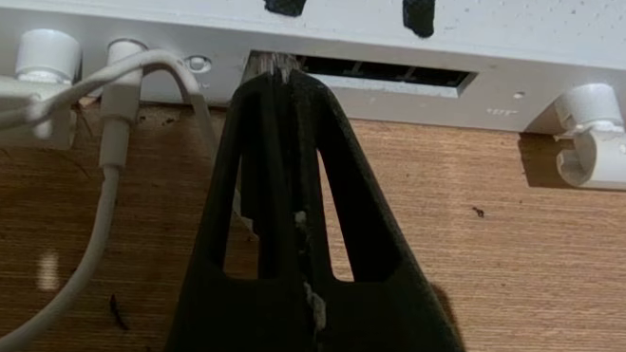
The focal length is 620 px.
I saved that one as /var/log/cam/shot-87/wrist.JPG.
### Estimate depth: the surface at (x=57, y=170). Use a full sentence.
The depth of the surface at (x=57, y=170) is 14.7 centimeters.

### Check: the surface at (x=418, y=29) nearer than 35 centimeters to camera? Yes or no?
yes

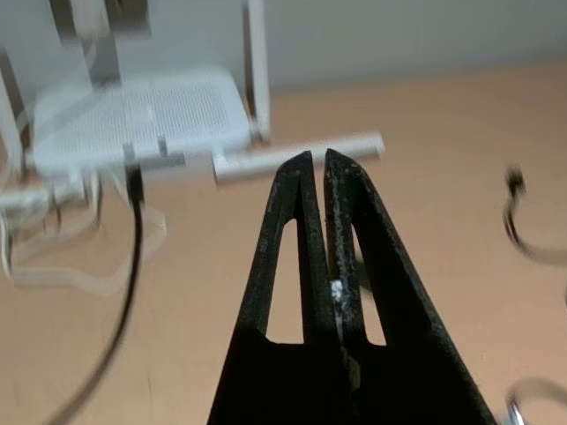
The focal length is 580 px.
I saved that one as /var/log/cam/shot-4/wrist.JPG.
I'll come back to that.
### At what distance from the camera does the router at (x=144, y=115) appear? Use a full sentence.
The router at (x=144, y=115) is at a depth of 58.1 centimeters.

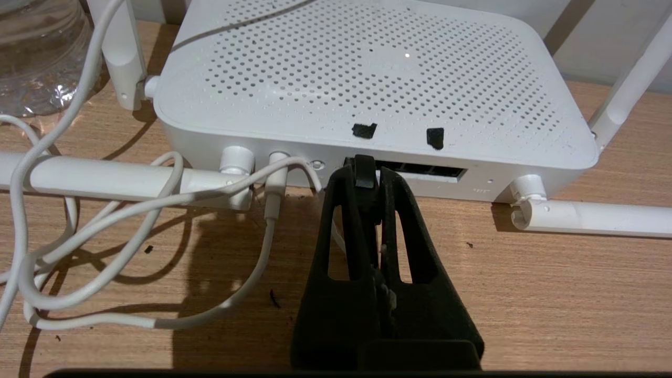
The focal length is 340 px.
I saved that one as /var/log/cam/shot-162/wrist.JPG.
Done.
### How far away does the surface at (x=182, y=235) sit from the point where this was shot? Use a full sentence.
The surface at (x=182, y=235) appears at a camera distance of 15.2 centimeters.

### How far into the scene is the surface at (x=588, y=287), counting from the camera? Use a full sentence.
The camera sees the surface at (x=588, y=287) at a depth of 16.0 centimeters.

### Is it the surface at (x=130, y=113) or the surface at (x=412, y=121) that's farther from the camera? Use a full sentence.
Depth comparison of the surface at (x=130, y=113) and the surface at (x=412, y=121): the farther is the surface at (x=130, y=113).

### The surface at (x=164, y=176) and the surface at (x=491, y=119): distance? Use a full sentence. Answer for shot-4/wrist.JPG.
Measured point to point, the surface at (x=164, y=176) and the surface at (x=491, y=119) are 37.8 centimeters apart.

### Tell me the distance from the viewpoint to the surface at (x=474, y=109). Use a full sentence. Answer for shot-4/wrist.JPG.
Seen from the camera, the surface at (x=474, y=109) lies at a depth of 68.2 centimeters.

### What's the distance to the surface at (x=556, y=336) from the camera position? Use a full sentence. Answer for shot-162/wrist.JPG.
The camera is separated from the surface at (x=556, y=336) by 14.5 centimeters.

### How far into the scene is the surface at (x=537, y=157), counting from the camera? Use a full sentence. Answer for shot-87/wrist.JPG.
From the lens, the surface at (x=537, y=157) is about 18.6 centimeters away.

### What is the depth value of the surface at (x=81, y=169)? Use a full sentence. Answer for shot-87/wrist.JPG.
The distance from the camera to the surface at (x=81, y=169) comes out to 14.9 centimeters.

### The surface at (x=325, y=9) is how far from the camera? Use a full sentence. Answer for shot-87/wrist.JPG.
The scene depth at the surface at (x=325, y=9) is 14.3 centimeters.

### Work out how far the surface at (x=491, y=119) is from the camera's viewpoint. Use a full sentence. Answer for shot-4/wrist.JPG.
In camera coordinates, the surface at (x=491, y=119) has a depth of 66.7 centimeters.

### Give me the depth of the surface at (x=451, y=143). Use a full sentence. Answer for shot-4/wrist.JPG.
The camera is separated from the surface at (x=451, y=143) by 63.0 centimeters.

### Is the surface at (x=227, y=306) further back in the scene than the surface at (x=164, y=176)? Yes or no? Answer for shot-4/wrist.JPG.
no

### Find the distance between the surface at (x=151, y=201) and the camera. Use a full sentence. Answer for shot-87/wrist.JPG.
Looking through the camera, the surface at (x=151, y=201) is about 15.0 centimeters away.

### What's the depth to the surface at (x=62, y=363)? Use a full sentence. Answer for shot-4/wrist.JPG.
The camera is separated from the surface at (x=62, y=363) by 42.8 centimeters.

